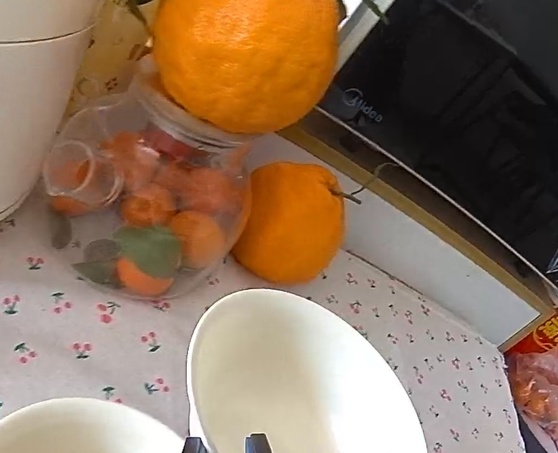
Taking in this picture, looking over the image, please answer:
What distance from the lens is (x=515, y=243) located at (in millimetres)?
517

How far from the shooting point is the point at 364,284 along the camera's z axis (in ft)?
1.712

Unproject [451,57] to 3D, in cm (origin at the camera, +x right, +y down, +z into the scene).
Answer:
(14.4, -14.5, 40.0)

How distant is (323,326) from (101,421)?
10.3cm

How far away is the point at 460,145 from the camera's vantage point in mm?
450

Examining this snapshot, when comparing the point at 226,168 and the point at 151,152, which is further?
the point at 226,168

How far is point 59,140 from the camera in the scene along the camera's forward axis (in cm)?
28.9

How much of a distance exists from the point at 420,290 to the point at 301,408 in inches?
17.22

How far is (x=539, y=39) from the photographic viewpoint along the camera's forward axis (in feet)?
1.277

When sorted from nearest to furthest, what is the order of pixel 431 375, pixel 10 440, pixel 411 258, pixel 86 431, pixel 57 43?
1. pixel 10 440
2. pixel 86 431
3. pixel 57 43
4. pixel 431 375
5. pixel 411 258

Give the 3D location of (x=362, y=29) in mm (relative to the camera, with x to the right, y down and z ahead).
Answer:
(68, -159, 387)

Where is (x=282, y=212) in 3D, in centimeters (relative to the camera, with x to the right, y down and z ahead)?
(0.3, -1.0, 38.2)

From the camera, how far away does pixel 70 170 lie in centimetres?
25.6

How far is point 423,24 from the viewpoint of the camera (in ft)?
1.249

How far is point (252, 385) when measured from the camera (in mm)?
195

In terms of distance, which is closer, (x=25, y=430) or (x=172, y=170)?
(x=25, y=430)

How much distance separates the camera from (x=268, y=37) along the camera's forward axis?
22.1 cm

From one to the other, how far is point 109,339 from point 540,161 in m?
0.426

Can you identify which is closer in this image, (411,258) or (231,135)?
(231,135)

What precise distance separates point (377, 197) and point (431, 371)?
0.187m

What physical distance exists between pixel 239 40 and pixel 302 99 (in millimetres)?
45

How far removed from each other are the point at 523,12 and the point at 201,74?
0.991 feet

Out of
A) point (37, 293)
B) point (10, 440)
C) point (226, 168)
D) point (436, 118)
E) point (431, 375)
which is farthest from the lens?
point (431, 375)
